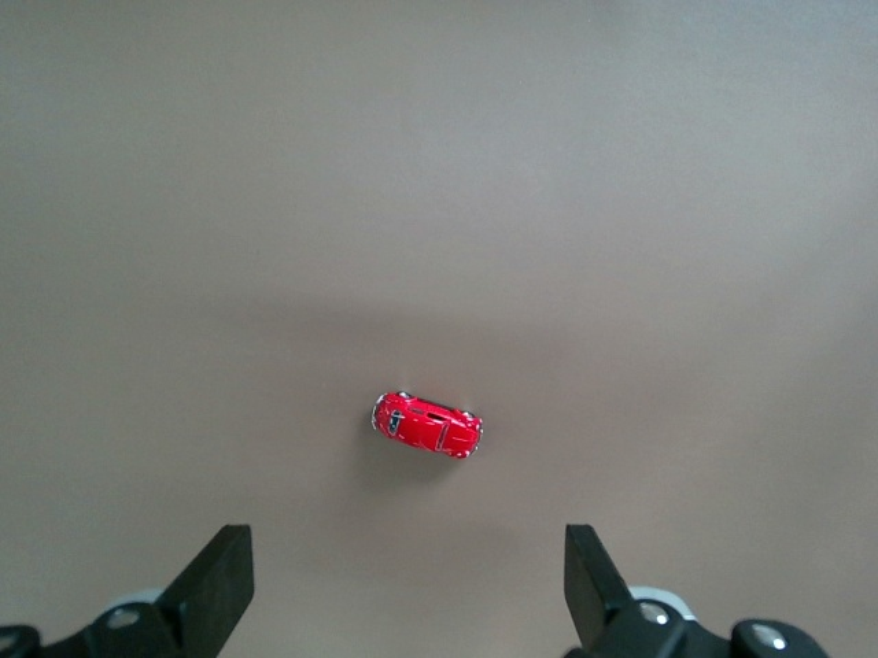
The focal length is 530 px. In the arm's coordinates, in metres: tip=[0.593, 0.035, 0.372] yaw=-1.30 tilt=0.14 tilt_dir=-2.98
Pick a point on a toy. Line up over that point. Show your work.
Toy: pixel (428, 425)
Where the gripper would land: (438, 314)
Gap right in the image ≈ -0.010 m
Gap up in the image ≈ -0.102 m
Image right, in the arm's axes = (cos(yaw), sin(yaw)) = (cos(-1.30), sin(-1.30)) = (0.267, -0.964)
Image up, in the arm's axes = (-sin(yaw), cos(yaw)) = (0.964, 0.267)
Move = gap right × image right + gap up × image up = -0.010 × (0.267, -0.964) + (-0.102) × (0.964, 0.267) = (-0.101, -0.018) m
Target = tip + move = (0.593, 0.035) + (-0.101, -0.018) = (0.492, 0.017) m
Distance to move = √((-0.101)² + (-0.018)²) = 0.103 m
Already lined up (within 0.02 m)? 0.103 ≥ 0.02, so no
